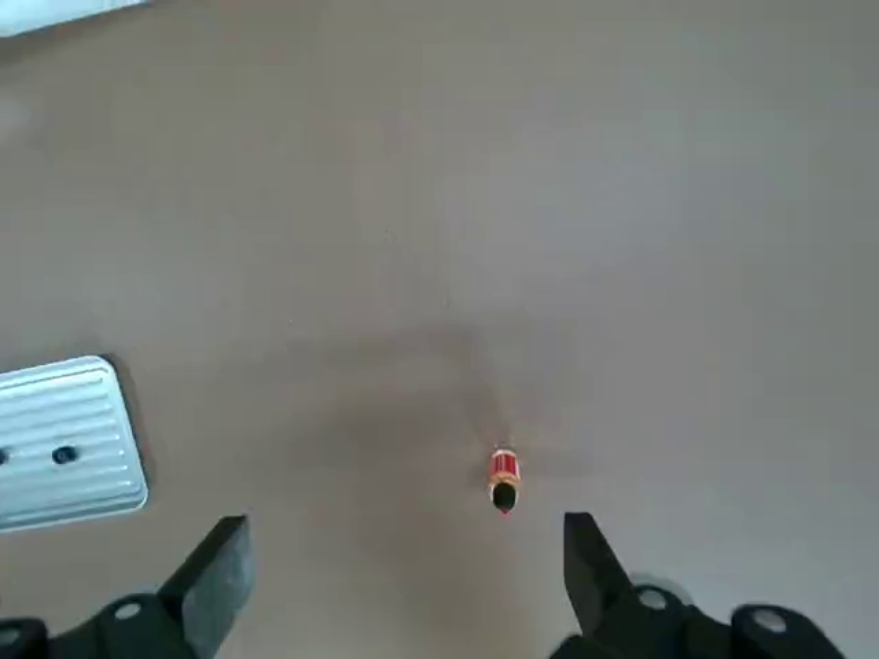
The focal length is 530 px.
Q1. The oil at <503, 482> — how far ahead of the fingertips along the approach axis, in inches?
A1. 13.8

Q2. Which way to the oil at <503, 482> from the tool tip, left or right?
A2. right

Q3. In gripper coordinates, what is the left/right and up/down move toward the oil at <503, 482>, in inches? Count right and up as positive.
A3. 2.7, -5.3

